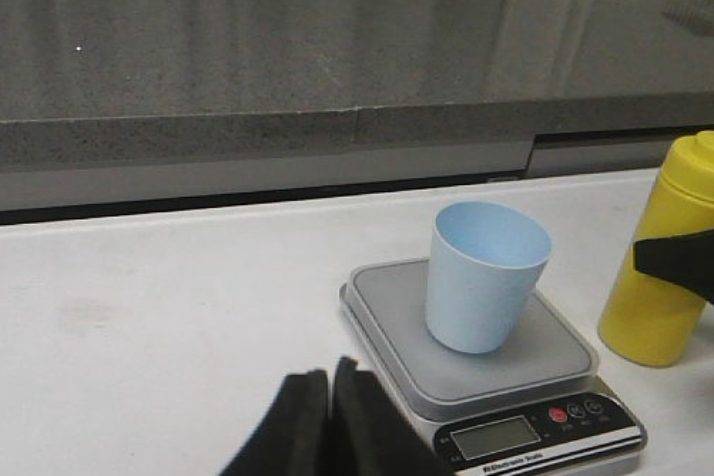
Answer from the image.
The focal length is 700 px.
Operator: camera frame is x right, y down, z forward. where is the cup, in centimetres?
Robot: (9.2, 2.4, 43.0)
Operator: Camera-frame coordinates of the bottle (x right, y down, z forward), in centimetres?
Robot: (24.2, -4.6, 45.0)
